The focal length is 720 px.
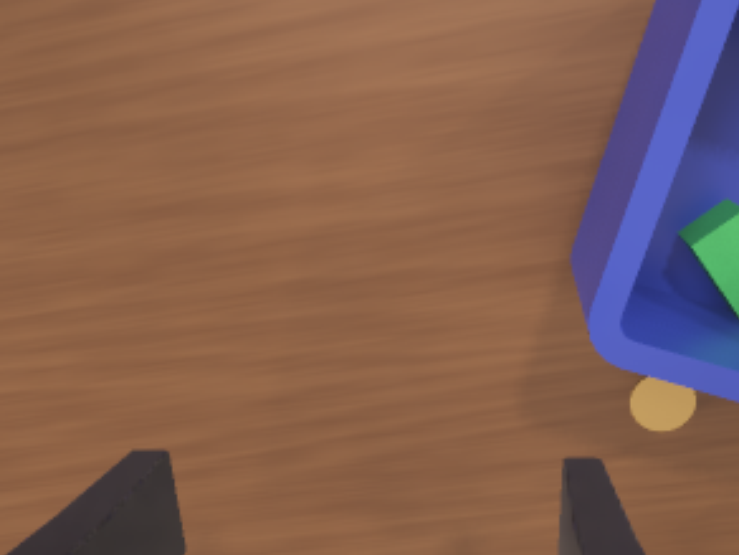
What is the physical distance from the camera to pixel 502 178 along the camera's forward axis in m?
0.218

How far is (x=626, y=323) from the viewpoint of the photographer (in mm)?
171

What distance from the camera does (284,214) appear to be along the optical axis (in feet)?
0.770

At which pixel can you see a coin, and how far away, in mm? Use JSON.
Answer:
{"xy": [661, 404], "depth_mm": 223}

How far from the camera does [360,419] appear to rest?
0.815ft

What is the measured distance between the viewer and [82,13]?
232mm

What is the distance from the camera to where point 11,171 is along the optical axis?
24.9 centimetres

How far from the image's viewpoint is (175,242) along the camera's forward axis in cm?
24.4

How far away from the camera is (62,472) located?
27.7 centimetres
